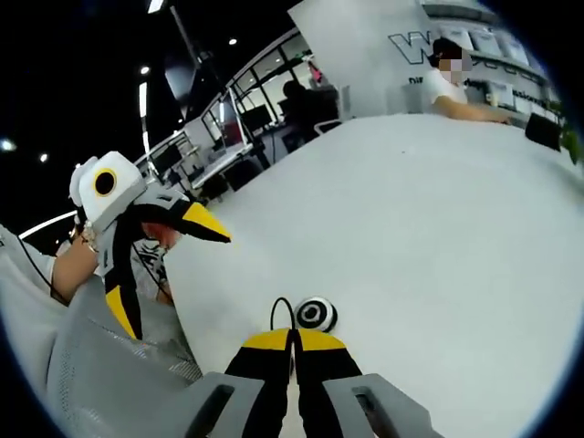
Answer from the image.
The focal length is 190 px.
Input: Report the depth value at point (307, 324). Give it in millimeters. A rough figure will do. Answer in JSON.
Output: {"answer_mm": 167}
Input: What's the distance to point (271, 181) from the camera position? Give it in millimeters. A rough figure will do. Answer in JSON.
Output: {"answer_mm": 576}
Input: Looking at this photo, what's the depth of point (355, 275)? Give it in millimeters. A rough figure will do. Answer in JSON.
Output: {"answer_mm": 211}
